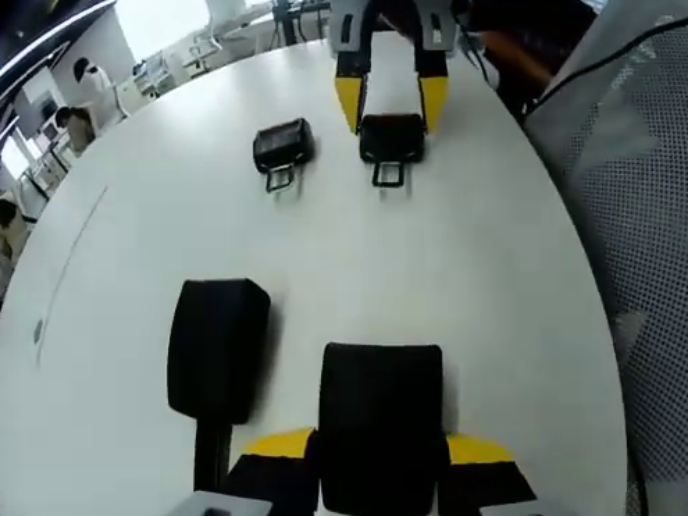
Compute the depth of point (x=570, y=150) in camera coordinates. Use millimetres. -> The depth is 176 millimetres.
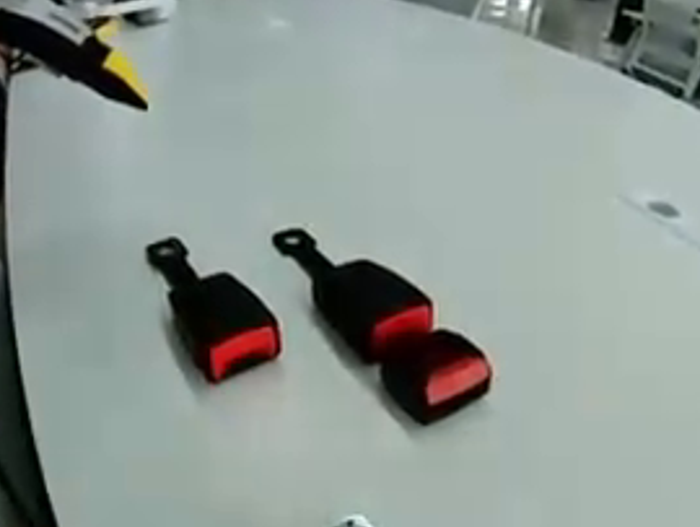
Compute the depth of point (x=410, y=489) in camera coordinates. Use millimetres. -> The depth is 263 millimetres.
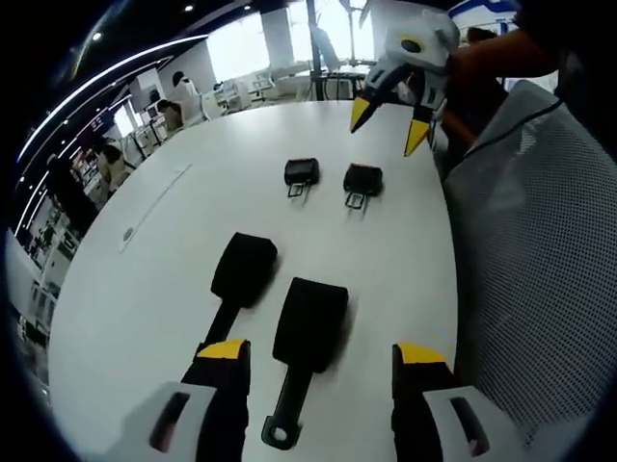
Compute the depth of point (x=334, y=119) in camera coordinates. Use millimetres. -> The depth is 458 millimetres.
